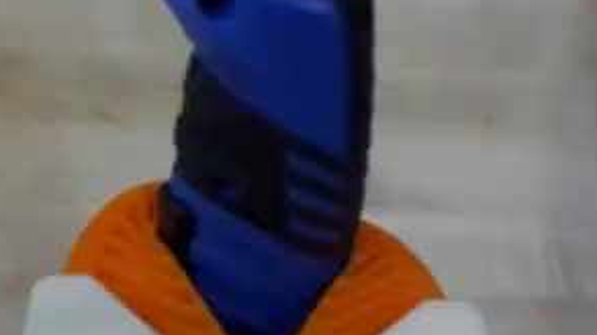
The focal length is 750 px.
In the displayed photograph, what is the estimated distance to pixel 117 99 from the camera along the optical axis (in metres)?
0.45

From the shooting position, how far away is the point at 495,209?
0.47m

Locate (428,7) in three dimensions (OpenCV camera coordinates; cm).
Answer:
(8.6, -10.8, 51.0)

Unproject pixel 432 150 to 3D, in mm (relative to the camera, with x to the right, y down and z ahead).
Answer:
(83, -11, 475)

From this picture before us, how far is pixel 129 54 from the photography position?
18.26 inches

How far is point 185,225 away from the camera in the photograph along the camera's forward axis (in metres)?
0.15

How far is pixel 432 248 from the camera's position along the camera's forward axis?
1.484 ft

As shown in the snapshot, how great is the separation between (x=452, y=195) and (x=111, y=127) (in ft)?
0.70

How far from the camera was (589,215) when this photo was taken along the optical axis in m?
0.48

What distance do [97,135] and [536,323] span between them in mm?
282

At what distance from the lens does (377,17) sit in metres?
0.50

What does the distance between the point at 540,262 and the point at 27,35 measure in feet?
1.13

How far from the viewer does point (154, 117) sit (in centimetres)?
45.3

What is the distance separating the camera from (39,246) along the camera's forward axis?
41.4cm

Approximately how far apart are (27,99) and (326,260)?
1.119ft

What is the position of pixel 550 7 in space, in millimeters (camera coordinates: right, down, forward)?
(171, -110, 526)
